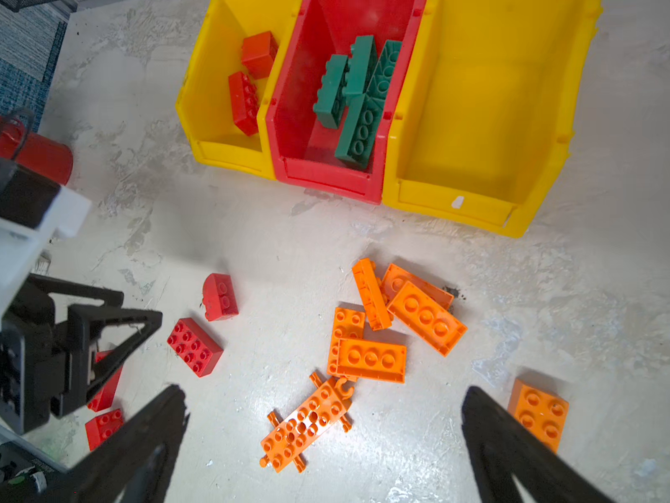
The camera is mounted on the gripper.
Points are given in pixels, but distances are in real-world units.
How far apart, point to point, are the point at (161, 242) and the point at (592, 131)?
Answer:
50 cm
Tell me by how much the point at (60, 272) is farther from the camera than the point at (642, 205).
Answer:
19 cm
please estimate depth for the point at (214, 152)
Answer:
33 cm
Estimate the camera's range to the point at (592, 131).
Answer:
26 cm
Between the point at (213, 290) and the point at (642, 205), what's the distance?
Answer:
41 cm
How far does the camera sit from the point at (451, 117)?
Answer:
30 cm
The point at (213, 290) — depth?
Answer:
32 cm
